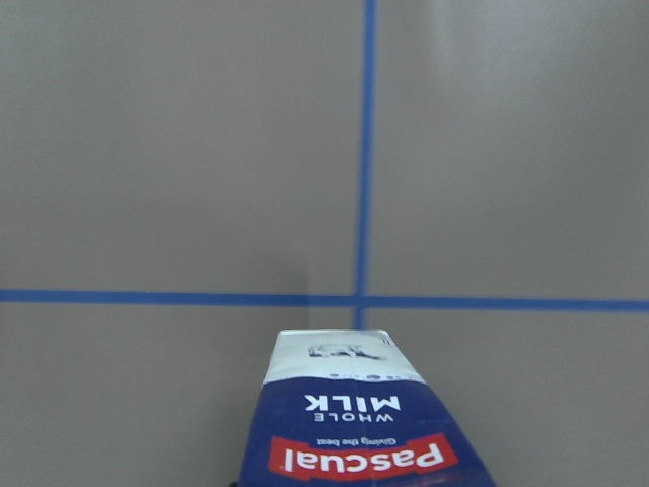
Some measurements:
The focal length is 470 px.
Say the depth of point (x=362, y=152). Answer: 40.7 centimeters
Looking at this photo, what's the depth of point (x=432, y=91)? Answer: 41.6 centimeters
distance from camera to point (x=428, y=249)? Answer: 40.7 centimeters
camera to point (x=79, y=369) distance pls Answer: 37.8 centimeters
need distance point (x=428, y=249) to point (x=432, y=91) Answer: 13.9 centimeters
